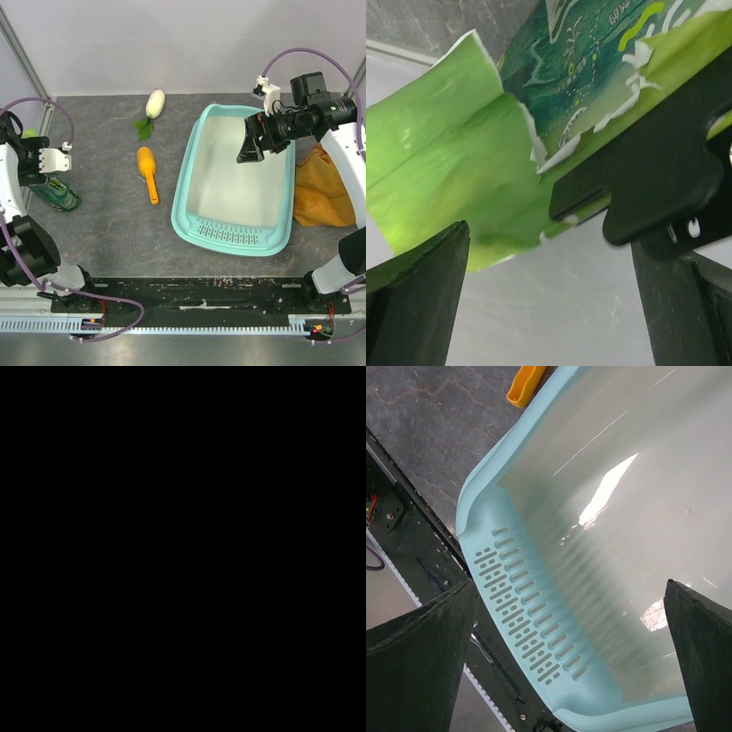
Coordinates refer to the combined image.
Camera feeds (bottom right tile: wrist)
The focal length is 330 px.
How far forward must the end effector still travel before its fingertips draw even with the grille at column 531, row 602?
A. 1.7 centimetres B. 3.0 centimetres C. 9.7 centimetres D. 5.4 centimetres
C
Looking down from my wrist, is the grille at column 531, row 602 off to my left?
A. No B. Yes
B
